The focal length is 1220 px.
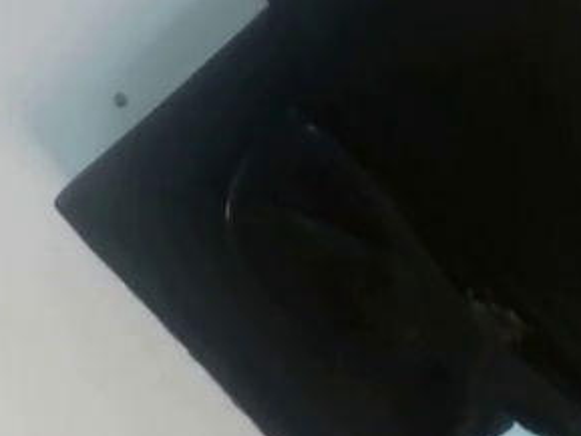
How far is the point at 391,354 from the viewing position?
0.868 feet

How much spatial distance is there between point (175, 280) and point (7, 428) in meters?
0.061

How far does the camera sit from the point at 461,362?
26.1cm

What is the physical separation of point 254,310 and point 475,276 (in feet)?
0.162

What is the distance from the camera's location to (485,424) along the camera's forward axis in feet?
0.850

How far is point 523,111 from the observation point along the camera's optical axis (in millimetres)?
262

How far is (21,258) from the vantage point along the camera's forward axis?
301 millimetres

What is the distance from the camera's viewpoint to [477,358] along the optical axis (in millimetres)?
261

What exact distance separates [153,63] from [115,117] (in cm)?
1.6

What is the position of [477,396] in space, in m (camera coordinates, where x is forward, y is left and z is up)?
(0.260, -0.040, -0.039)

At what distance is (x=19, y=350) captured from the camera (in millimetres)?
298

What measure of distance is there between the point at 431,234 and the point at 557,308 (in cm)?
3.1

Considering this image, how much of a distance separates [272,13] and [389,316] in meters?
0.072

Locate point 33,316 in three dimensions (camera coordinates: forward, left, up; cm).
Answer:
(29.9, 6.2, -2.4)

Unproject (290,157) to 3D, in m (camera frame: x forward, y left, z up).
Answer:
(0.270, 0.000, 0.013)

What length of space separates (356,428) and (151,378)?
5.6cm

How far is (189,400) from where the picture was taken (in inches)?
11.45

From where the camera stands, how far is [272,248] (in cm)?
27.0
